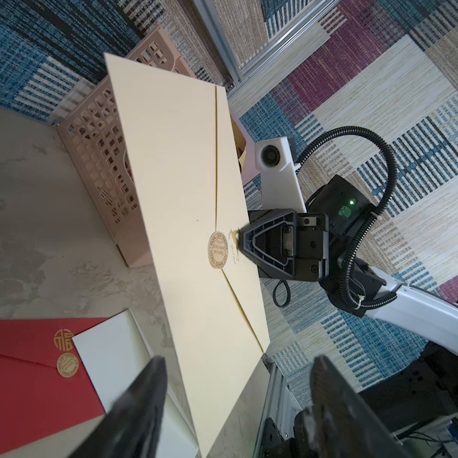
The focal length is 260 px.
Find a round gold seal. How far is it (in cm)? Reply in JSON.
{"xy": [219, 249], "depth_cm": 19.3}
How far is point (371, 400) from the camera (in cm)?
42.8
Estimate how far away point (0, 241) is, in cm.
30.3
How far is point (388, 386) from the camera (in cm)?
43.0
